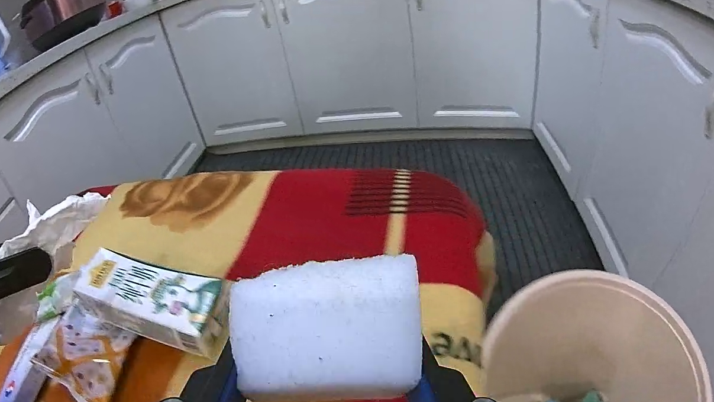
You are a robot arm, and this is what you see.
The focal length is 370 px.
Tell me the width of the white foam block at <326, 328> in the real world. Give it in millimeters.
I'd estimate 53 mm.
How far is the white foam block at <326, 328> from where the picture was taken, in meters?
The camera is 0.096 m from the white foam block at <326, 328>.
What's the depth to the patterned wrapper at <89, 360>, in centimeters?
Roughly 21.7 cm from the viewpoint.
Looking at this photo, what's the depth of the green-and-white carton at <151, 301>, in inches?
Looks like 9.0 in.
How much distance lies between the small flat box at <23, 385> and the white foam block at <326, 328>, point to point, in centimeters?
I'd say 29.4 cm.
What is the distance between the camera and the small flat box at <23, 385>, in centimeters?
I'd say 21.5 cm.
